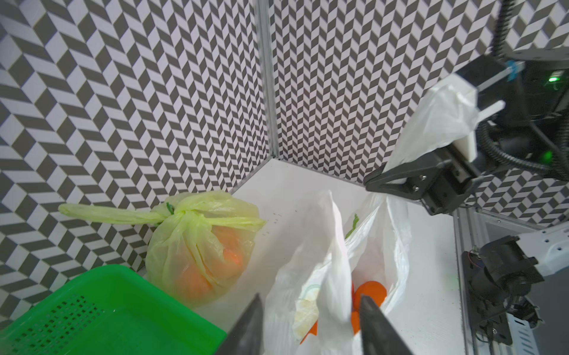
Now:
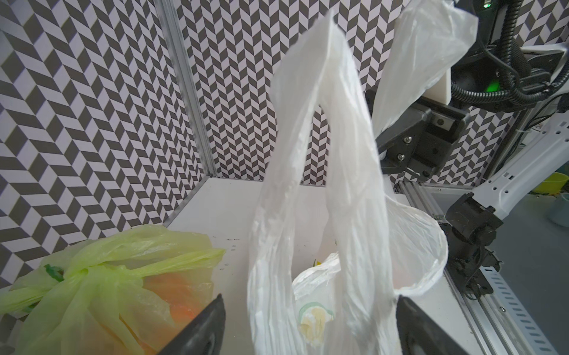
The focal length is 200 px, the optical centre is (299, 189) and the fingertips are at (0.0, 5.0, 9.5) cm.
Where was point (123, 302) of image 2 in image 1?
[199, 237]
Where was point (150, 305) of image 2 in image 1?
[213, 244]
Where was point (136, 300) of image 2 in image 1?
[206, 238]
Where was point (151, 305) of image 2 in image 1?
[213, 244]
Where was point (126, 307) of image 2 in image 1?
[200, 240]
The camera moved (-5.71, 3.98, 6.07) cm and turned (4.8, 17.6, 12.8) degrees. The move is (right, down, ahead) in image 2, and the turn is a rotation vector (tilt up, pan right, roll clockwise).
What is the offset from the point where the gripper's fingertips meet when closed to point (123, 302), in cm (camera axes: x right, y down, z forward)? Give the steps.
Match in image 1: (199, 237)
Lens distortion: small
Without the rotation = (199, 237) rotated by (-4.8, -17.6, -12.8) degrees = (121, 304)
Disparity in x = 121 - 123 = -2 px, too small to triangulate
Depth by eye ~ 23.0 cm
Right of the camera ~ -20.6 cm
Down from the camera ~ 12.3 cm
From the fingertips = (right, down, depth) - fingertips = (-20.6, 12.3, 23.0) - (0.0, 5.0, 9.5) = (-20.6, 7.3, 13.5) cm
Between the fingers? no
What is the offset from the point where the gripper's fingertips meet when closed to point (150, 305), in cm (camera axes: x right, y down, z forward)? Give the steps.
Match in image 1: (213, 244)
Lens distortion: small
Without the rotation = (213, 244) rotated by (-4.8, -17.6, -12.8) degrees = (143, 306)
Disparity in x = 143 - 150 = -7 px, too small to triangulate
Depth by eye ~ 24.6 cm
Right of the camera ~ -18.6 cm
Down from the camera ~ 13.5 cm
From the fingertips = (right, down, depth) - fingertips = (-18.6, 13.5, 24.6) - (0.0, 5.0, 9.5) = (-18.6, 8.5, 15.1) cm
Between the fingers? no
